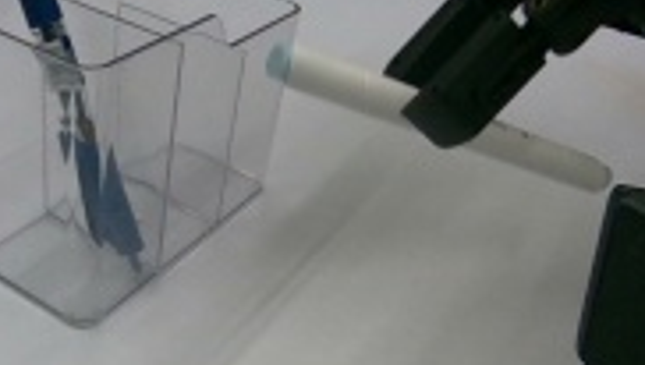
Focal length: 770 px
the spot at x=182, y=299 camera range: 28.5 cm
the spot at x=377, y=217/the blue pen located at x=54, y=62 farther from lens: the spot at x=377, y=217
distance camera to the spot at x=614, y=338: 9.5 cm
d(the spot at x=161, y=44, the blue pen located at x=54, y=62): 3.4 cm
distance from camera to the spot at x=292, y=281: 30.7 cm
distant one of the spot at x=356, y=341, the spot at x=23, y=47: the spot at x=356, y=341
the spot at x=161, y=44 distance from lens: 23.0 cm
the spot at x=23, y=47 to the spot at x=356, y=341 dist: 15.6 cm
